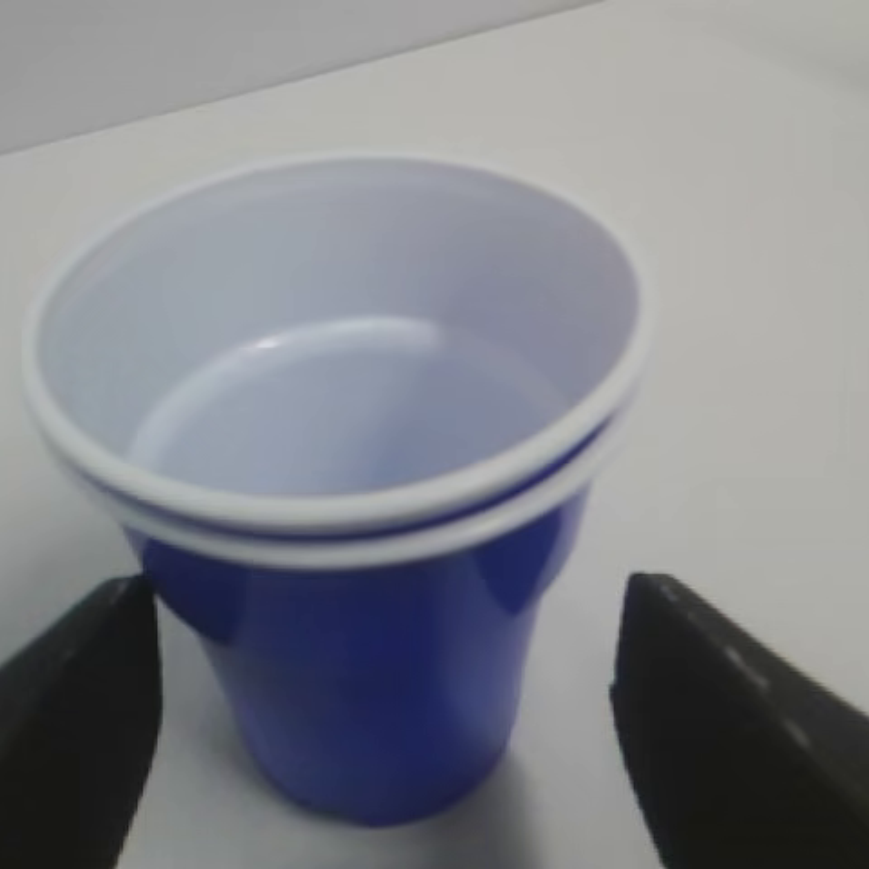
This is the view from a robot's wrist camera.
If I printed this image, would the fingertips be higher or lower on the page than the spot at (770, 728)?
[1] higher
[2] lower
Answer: 1
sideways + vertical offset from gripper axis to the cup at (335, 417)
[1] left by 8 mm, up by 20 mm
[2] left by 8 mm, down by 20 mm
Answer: 1
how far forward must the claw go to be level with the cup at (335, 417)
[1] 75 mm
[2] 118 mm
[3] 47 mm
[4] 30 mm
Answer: 4
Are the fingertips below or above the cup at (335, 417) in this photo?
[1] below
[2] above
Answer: 1
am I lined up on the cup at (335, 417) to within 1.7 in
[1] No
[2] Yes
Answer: 2
